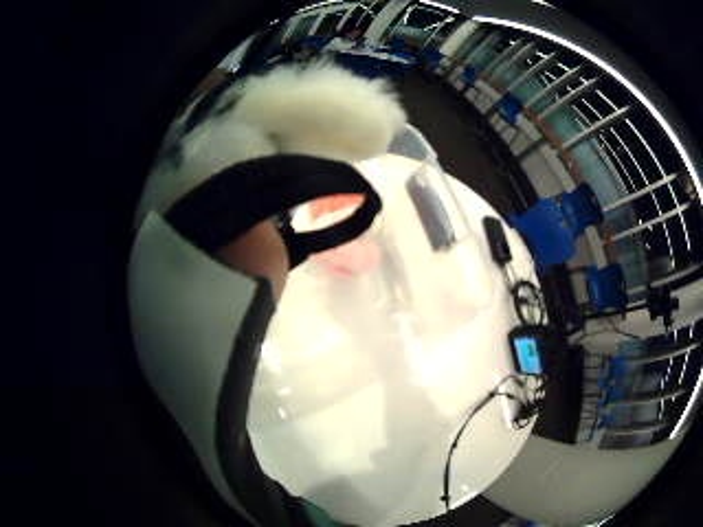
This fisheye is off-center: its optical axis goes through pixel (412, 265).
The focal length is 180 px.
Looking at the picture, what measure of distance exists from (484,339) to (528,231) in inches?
19.95

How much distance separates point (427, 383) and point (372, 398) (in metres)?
0.11

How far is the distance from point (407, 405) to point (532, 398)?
452 mm

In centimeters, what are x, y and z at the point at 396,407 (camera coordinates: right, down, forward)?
(-2.8, 25.8, 26.0)

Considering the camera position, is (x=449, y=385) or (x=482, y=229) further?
(x=482, y=229)

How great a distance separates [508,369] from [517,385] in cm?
7.4

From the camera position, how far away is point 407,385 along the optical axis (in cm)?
28.4

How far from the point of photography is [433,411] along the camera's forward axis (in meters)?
0.29

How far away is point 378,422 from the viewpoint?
234mm

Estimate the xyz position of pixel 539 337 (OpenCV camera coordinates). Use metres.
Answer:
(0.294, 0.166, 0.327)

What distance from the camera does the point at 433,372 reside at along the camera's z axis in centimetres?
31.4

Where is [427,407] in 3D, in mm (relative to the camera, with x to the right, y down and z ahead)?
(30, 282, 284)

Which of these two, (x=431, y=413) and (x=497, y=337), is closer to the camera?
(x=431, y=413)

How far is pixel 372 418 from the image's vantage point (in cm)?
23.3

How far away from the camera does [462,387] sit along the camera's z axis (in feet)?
1.07

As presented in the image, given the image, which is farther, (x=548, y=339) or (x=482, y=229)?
(x=482, y=229)

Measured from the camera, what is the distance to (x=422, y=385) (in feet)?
0.97

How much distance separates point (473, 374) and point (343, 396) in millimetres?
279

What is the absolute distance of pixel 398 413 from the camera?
25.6 centimetres

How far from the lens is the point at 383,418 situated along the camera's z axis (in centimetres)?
24.1

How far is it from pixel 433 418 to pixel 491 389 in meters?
0.16
